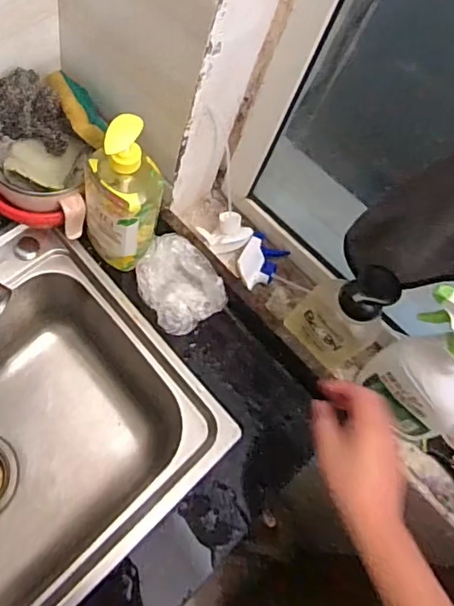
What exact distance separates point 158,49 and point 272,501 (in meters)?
0.93

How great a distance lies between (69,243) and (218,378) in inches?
22.63

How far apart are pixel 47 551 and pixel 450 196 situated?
692 millimetres

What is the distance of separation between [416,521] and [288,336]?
0.850 ft

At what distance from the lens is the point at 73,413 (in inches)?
32.62

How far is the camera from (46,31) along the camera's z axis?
0.61 m

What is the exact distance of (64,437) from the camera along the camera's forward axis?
82.4 cm

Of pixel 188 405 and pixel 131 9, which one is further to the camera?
pixel 188 405

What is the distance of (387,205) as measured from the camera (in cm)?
59.5

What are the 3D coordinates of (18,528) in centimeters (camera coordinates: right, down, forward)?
(-30.3, 31.5, 78.3)

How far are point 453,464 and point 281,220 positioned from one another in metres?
0.36

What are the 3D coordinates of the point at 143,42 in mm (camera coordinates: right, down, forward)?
(-91, -292, 536)

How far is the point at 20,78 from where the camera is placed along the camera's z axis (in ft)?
1.95

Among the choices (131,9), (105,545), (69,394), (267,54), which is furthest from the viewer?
(69,394)

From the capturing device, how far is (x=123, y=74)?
1.998ft

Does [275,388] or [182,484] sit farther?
[275,388]

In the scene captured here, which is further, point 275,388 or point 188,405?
point 275,388

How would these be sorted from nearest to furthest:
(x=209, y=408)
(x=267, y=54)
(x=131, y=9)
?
(x=131, y=9) < (x=267, y=54) < (x=209, y=408)

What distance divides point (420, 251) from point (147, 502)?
0.41 meters

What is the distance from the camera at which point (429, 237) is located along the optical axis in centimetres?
56.1

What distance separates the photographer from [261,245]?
80.0 centimetres

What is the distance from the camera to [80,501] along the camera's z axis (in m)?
0.81

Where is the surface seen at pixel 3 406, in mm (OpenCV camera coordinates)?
(-350, 160, 812)
